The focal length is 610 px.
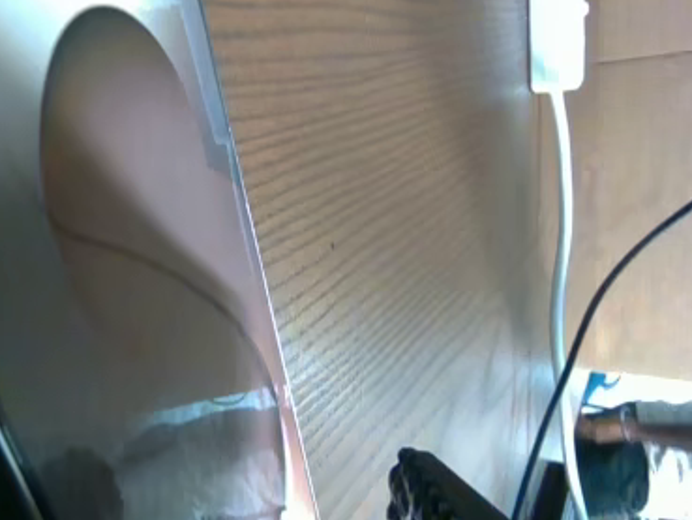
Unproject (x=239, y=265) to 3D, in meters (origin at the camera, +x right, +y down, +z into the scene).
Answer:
(-0.021, 0.001, 0.119)

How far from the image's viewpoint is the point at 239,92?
5.01 inches

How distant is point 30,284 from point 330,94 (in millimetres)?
109

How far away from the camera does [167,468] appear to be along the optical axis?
0.098 meters

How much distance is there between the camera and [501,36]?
13.51 inches

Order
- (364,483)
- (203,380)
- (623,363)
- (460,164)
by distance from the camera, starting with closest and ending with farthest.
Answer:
(203,380) → (364,483) → (460,164) → (623,363)

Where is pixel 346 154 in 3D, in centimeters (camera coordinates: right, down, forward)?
(-0.1, -3.0, 17.5)

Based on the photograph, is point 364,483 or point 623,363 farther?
point 623,363

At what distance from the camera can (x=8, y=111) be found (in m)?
0.072

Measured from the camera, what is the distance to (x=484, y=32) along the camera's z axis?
0.314 metres

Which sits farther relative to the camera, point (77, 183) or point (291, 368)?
point (291, 368)

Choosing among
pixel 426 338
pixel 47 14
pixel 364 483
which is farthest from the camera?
pixel 426 338

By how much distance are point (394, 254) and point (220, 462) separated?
115 mm

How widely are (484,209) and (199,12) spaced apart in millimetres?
237

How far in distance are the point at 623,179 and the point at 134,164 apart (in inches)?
33.04

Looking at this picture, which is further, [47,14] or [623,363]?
[623,363]

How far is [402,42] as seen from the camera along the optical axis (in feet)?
0.696

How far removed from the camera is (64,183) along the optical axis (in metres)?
0.080

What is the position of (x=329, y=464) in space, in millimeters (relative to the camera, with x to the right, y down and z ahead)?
(-5, 57, 171)

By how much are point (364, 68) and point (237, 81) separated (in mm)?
68

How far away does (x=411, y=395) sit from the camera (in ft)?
0.760

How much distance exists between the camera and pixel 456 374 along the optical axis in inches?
11.28

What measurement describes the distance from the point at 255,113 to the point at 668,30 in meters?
0.783
